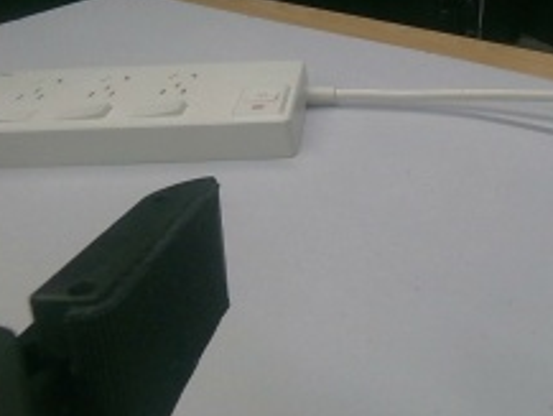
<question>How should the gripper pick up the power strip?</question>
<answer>Grip its body across the narrow sides, not the cable.</answer>
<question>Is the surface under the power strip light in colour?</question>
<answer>Yes, the power strip is resting on a light-coloured surface.</answer>
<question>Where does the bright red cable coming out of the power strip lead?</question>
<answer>The cable is white, not red, and it runs off the right side of the photo.</answer>
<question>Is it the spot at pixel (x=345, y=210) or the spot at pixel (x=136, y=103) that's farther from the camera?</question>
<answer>spot at pixel (x=136, y=103)</answer>
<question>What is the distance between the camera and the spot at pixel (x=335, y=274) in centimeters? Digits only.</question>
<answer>23.9</answer>
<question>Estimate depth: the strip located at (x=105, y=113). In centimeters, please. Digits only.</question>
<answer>33.9</answer>
